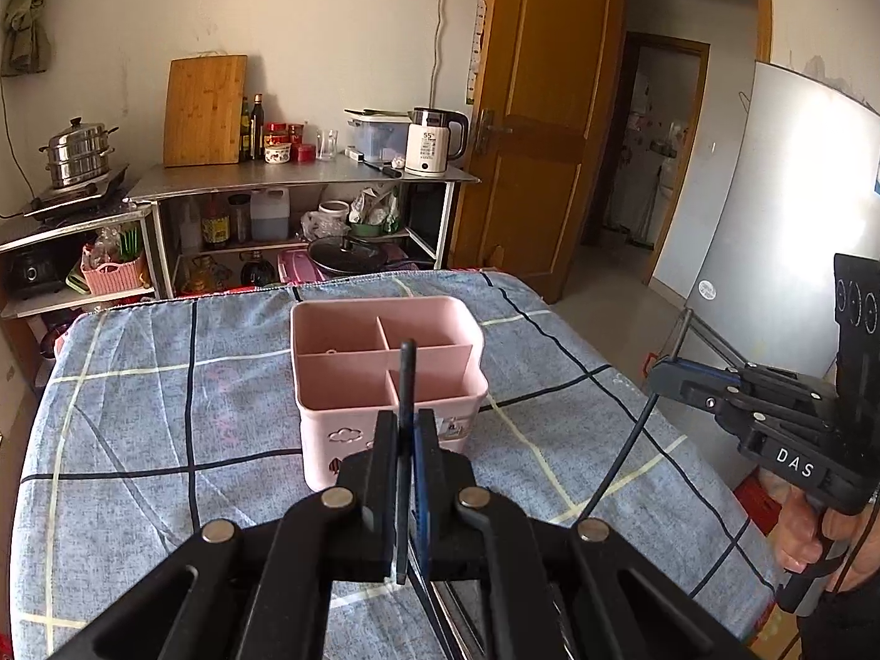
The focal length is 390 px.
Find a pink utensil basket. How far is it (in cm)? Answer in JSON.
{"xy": [385, 354], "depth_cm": 29.8}
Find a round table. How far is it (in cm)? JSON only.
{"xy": [157, 392], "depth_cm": 37.0}
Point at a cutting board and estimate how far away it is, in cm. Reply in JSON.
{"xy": [204, 110], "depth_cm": 113.3}
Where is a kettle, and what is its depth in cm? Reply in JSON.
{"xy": [433, 141], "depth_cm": 117.7}
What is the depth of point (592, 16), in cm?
114.1
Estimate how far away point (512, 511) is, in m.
0.07
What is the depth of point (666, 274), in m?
2.41
